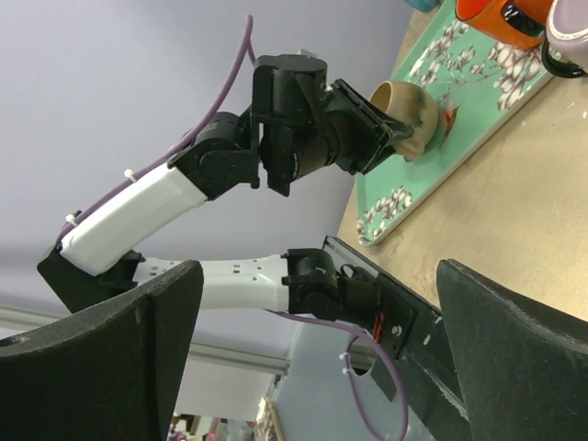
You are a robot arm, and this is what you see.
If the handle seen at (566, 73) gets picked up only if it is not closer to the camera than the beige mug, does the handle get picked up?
no
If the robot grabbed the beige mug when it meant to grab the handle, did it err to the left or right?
left
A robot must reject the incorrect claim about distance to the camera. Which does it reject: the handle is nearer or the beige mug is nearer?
the beige mug is nearer
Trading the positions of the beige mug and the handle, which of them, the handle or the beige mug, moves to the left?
the handle
